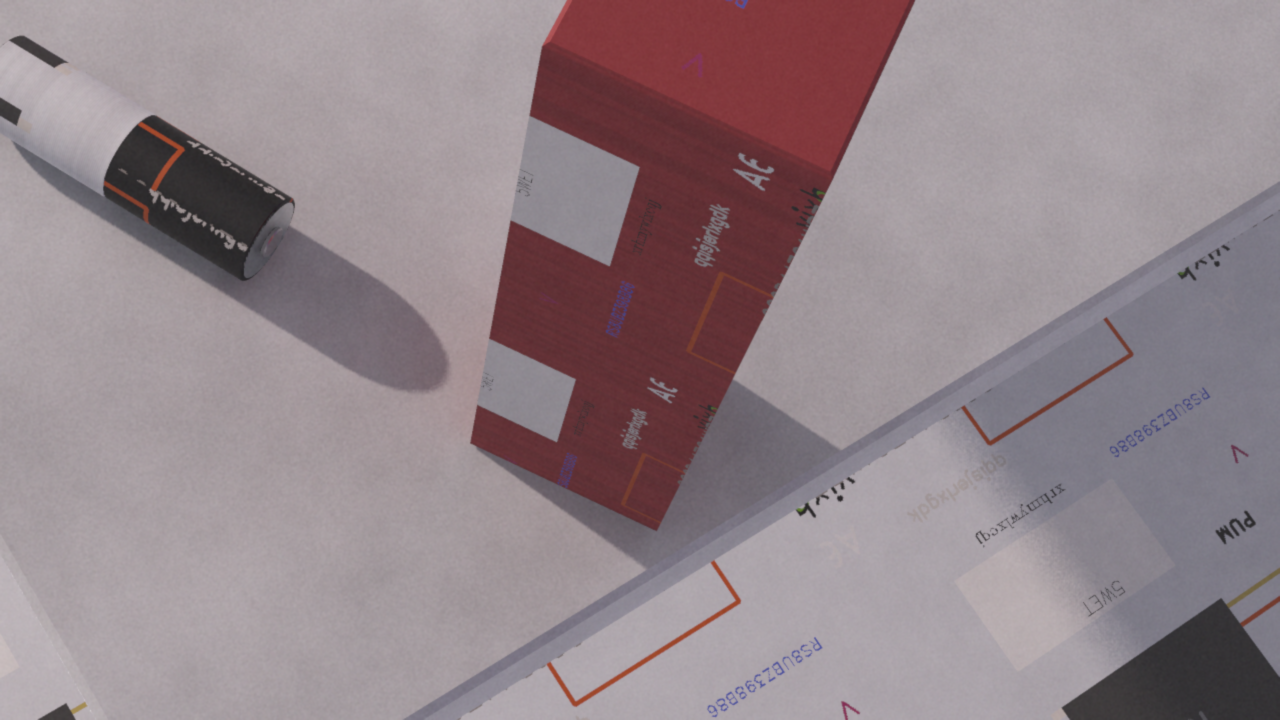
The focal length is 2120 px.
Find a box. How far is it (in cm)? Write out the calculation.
Position in the image: (662, 224)
Endpoints: (524, 144), (788, 266)
Size in pixels = sqrt((788 - 524)**2 + (266 - 144)**2) = 291 px
Real size ~ 4.4 cm
Distance = focal length * real size / size in pixels = 2120 * 4.4 / 291 = 32.1 cm
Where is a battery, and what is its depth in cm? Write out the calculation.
Position in the image: (139, 160)
Endpoints: (107, 198), (157, 116)
Size in pixels = sqrt((157 - 107)**2 + (198 - 116)**2) = 96 px
Real size ~ 2.1 cm
Distance = focal length * real size / size in pixels = 2120 * 2.1 / 96 = 46.4 cm
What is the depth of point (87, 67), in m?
0.477
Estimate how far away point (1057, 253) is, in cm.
49.3
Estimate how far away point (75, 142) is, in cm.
45.0
